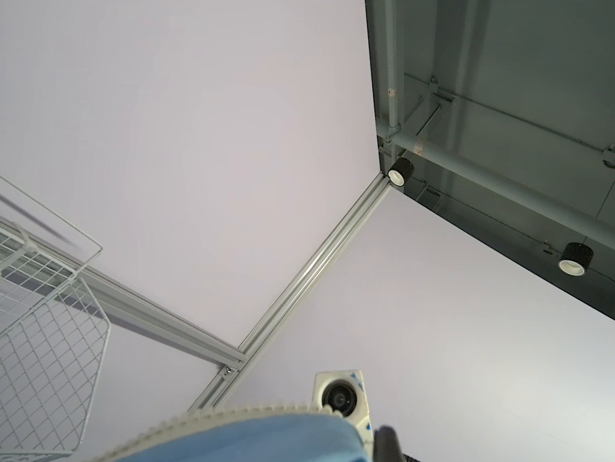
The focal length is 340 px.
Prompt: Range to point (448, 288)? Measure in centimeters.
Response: 74.1 cm.

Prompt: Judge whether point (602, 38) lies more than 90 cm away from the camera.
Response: Yes.

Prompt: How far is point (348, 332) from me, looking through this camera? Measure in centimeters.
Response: 74.6 cm.

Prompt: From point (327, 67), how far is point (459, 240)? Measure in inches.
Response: 18.8 in.

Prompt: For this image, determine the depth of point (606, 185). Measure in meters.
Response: 2.337 m.

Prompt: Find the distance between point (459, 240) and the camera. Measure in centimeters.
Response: 78.5 cm.

